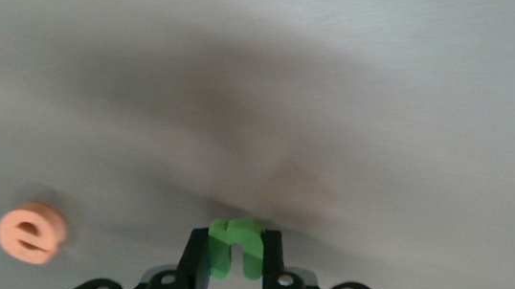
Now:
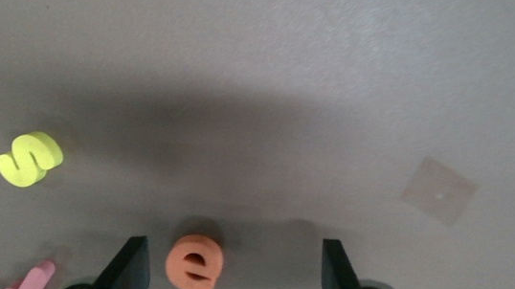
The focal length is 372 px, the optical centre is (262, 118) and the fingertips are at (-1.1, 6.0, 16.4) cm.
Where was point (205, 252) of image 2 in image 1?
[40, 223]
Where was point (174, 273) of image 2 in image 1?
[6, 239]
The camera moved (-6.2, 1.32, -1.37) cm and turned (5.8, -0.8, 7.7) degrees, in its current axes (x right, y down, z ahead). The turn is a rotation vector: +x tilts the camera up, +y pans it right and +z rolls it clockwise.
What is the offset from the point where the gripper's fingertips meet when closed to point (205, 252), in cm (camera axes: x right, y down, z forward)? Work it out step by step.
Same point in image 1: (40, 223)
Lens distortion: small
Without the rotation = (40, 223) rotated by (-5.8, 0.8, -7.7) degrees = (58, 294)
Disparity in x = 58 − 205 = -147 px
Pixels from centre = 58 − 262 = -204 px
Depth = (focal length × move right − pixels from centre × move ahead) / disparity = (372 × (-6.2) − (-204) × (-1.37)) / (-147) = (-2306.4 − 279.48) / (-147) = -2585.88 / (-147) = 17.6 cm
Right of the camera = (x − centre x) × depth / focal length = (205 − 262) × 17.6 / 372 = -2.7 cm
Down from the camera = (y − centre y) × depth / focal length = (252 − 118) × 17.6 / 372 = 6.3 cm
From the fingertips = (right, down, depth) − fingertips = (-2.7, 6.3, 17.6) − (-1.1, 6.0, 16.4) = (-1.6, 0.3, 1.2) cm
If I closed now, would that point be between the fingertips? maybe
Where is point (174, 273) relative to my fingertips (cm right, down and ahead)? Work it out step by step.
Same point in image 1: (6, 239)
Lens distortion: small
Without the rotation = (6, 239) rotated by (-5.8, 0.8, -7.7) degrees = (24, 315)
Disparity in x = 24 − 174 = -150 px
Pixels from centre = 24 − 262 = -238 px
Depth = (focal length × move right − pixels from centre × move ahead) / disparity = (372 × (-6.2) − (-238) × (-1.37)) / (-150) = (-2306.4 − 326.06) / (-150) = -2632.46 / (-150) = 17.5 cm
Right of the camera = (x − centre x) × depth / focal length = (174 − 262) × 17.5 / 372 = -4.1 cm
Down from the camera = (y − centre y) × depth / focal length = (273 − 118) × 17.5 / 372 = 7.3 cm
From the fingertips = (right, down, depth) − fingertips = (-4.1, 7.3, 17.5) − (-1.1, 6.0, 16.4) = (-3.0, 1.3, 1.1) cm
If I closed now, would that point be between the fingertips? maybe
